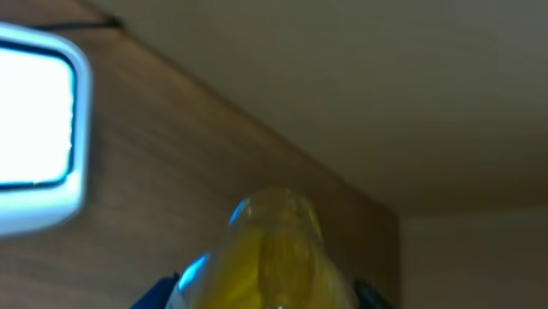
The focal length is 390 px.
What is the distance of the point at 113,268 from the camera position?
0.321m

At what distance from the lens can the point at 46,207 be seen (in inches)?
9.29

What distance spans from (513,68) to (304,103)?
211 millimetres

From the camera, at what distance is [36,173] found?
0.745 feet

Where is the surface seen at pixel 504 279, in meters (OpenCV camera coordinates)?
(0.405, 0.220, 0.688)

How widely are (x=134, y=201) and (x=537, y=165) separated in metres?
0.517

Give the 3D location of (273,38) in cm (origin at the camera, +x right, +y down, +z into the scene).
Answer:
(-0.1, -10.8, 36.2)

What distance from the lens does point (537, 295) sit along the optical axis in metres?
0.657

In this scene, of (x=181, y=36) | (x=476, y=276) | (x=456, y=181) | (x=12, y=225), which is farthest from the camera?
(x=476, y=276)

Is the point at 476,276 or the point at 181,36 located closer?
the point at 181,36

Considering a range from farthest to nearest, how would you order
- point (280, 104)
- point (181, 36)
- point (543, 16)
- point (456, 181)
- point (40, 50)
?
point (456, 181) > point (280, 104) > point (181, 36) > point (543, 16) > point (40, 50)

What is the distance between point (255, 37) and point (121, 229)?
21.2 cm

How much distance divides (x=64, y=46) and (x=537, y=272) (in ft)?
2.519

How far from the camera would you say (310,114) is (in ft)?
1.568

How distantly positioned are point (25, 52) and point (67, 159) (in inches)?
2.66

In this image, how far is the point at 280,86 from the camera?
43.2 cm

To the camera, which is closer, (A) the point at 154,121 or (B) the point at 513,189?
(A) the point at 154,121

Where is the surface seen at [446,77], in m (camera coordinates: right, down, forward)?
(0.168, -0.075, 0.381)

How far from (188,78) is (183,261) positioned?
19.6 cm

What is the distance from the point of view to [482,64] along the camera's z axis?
14.17 inches

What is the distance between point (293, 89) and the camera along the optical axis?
43.3cm

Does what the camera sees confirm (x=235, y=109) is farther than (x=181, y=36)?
Yes

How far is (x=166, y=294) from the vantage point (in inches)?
3.21
